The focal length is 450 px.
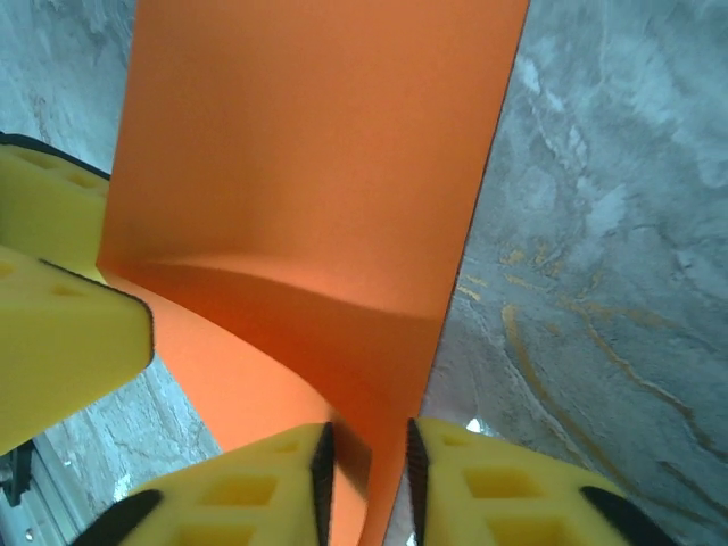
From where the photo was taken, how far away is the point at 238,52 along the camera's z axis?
12.6 cm

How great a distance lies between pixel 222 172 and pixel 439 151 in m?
0.06

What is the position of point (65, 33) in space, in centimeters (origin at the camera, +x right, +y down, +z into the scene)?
(-15.5, -12.4, 22.8)

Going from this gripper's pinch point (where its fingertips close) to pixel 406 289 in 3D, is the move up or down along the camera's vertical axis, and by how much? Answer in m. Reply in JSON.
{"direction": "up", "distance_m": 0.031}

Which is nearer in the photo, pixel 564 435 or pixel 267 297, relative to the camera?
pixel 564 435

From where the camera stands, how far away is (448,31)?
9.8 cm

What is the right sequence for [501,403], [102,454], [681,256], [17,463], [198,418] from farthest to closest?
[17,463]
[102,454]
[198,418]
[501,403]
[681,256]

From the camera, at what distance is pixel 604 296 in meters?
0.08

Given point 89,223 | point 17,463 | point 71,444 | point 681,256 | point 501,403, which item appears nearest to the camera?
point 681,256

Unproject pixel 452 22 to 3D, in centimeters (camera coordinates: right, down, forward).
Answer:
(1.9, -5.5, 9.7)

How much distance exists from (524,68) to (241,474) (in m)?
0.09

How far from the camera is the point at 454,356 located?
10.5 cm

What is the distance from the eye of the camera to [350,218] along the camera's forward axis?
0.12 m

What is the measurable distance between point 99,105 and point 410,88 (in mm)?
177

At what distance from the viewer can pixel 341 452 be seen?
0.11 m

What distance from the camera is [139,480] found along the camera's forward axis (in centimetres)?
22.1

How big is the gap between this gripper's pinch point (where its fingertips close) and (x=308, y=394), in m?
0.03

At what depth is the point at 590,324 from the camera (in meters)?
0.09

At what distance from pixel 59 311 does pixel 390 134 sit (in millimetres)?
78

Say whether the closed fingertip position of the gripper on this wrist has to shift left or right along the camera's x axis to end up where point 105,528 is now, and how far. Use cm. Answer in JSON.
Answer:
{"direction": "left", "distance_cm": 3.4}

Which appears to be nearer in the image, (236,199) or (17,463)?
(236,199)

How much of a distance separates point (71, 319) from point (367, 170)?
2.81 inches

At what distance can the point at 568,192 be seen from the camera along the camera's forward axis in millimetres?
87

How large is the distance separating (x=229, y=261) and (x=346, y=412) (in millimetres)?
55

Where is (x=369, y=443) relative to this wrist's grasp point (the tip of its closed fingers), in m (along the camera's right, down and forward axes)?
(0.000, 0.007, 0.018)

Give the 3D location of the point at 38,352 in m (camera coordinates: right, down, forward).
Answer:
(-0.054, 0.013, 0.073)
